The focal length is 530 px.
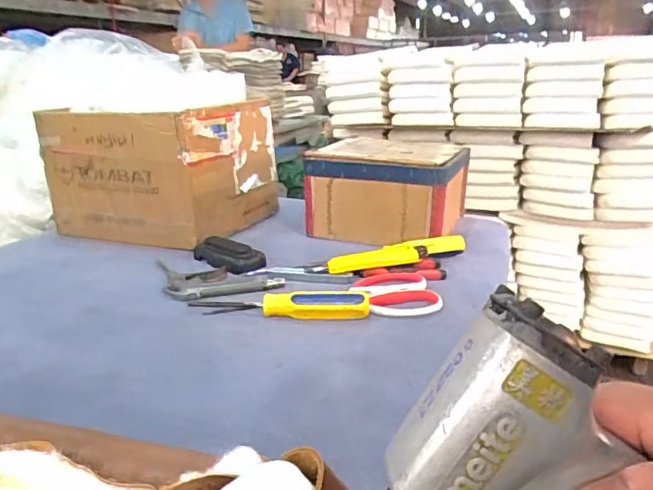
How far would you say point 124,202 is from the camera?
795 mm

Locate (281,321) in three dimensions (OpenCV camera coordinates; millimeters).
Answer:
(-48, 82, 566)

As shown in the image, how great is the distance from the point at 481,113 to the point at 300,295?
1.317 metres

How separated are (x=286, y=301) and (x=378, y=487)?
25.4 centimetres

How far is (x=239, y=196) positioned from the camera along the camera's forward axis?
0.839 metres

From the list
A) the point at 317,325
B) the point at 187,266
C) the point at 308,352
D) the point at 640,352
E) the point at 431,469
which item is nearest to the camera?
the point at 431,469

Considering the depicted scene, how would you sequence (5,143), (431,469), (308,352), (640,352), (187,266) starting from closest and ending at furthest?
(431,469), (308,352), (187,266), (5,143), (640,352)

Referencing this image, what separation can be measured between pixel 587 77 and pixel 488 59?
11.64 inches

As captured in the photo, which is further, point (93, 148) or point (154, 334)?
point (93, 148)

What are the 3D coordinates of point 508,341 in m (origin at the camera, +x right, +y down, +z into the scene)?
(0.067, 0.036, 0.196)

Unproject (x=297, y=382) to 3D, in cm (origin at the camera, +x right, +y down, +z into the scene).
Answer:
(-2.5, 12.1, 46.4)

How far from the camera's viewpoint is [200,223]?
765 millimetres

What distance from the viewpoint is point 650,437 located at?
0.217 meters

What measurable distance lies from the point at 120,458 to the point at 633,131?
1.531 m

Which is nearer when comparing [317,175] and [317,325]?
[317,325]

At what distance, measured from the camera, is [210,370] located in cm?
48.0

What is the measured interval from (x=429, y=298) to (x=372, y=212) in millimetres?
216

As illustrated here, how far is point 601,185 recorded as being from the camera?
161.0 cm

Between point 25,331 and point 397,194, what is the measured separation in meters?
0.490

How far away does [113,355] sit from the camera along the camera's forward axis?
0.488 metres

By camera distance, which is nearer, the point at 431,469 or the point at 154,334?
the point at 431,469

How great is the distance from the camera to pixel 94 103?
1.850m

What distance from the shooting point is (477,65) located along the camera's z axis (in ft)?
5.458
